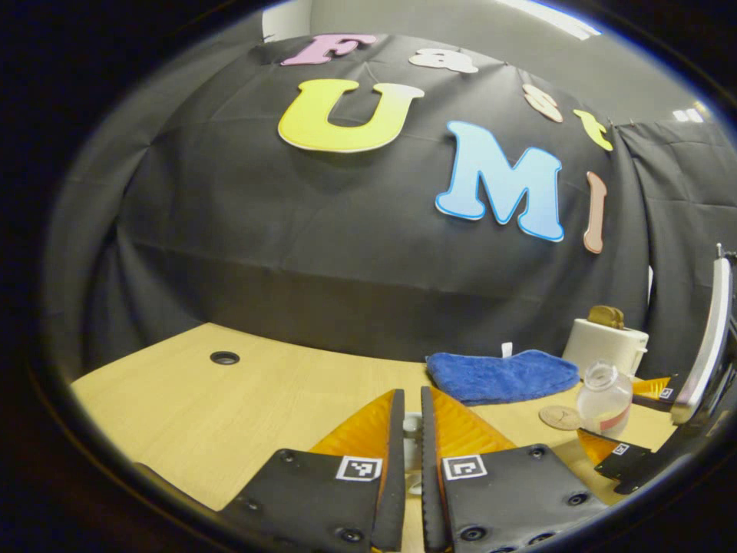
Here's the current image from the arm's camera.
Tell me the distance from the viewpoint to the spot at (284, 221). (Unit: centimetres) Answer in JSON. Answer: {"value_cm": 50.5}
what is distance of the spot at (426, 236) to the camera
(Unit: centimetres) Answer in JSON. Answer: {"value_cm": 51.3}
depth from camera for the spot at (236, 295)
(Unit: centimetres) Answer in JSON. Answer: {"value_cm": 51.9}
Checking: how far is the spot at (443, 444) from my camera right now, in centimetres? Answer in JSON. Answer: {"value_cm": 7.3}
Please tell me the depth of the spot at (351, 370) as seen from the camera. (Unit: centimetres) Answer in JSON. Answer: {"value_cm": 45.3}
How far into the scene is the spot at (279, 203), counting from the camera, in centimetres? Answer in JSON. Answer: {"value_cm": 50.3}
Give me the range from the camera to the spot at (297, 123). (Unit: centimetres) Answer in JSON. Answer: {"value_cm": 48.6}
